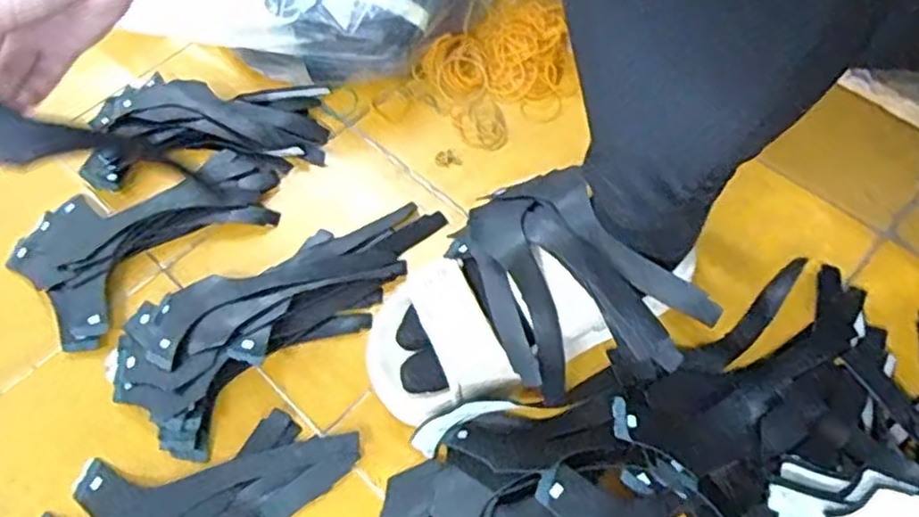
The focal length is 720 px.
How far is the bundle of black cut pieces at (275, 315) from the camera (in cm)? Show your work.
Opposite edges: (159, 446), (439, 214)
Physical size ≈ 27.4 cm
Size in pixels = sqrt((439 - 159)^2 + (446 - 214)^2) = 364 px
Distance from the camera = focal length * physical size / size in pixels = 720 * 27.4 / 364 = 54.2 cm
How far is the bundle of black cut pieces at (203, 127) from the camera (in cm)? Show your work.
Opposite edges: (87, 159), (330, 135)
Physical size ≈ 21.9 cm
Size in pixels = sqrt((330 - 87)^2 + (159 - 135)^2) = 244 px
Distance from the camera = focal length * physical size / size in pixels = 720 * 21.9 / 244 = 64.6 cm
